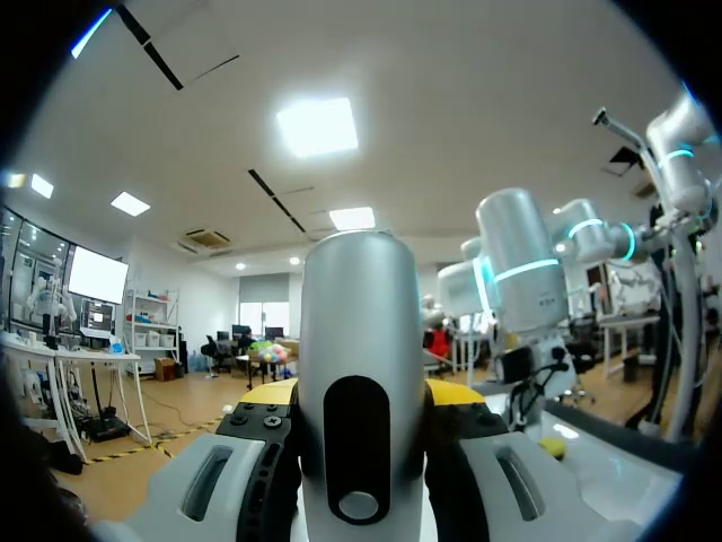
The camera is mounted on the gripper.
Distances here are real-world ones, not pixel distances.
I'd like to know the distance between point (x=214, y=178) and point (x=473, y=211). 3540 millimetres.
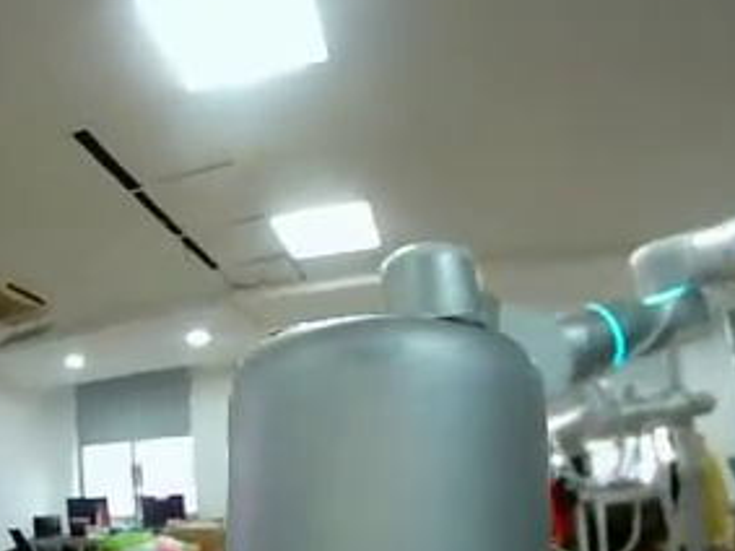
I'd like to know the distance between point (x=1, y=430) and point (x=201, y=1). 4848 millimetres.
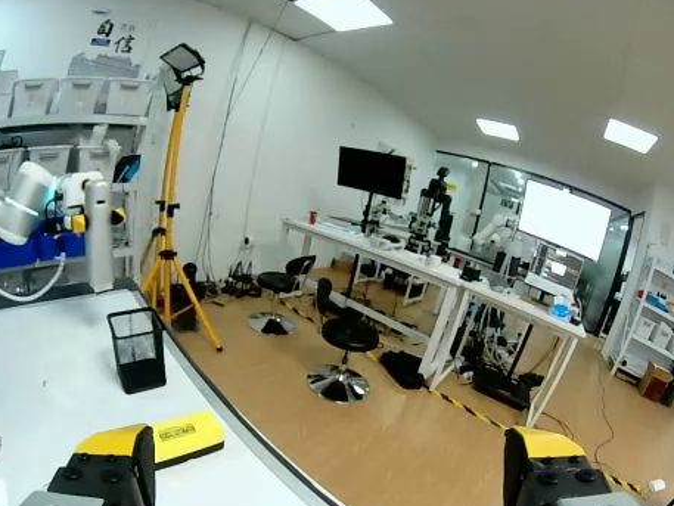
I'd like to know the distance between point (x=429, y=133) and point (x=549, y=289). 4597 millimetres.
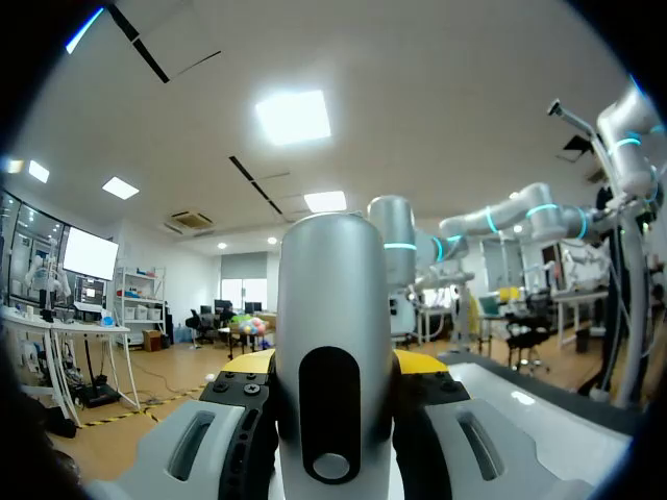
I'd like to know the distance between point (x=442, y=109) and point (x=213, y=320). 5786 millimetres.
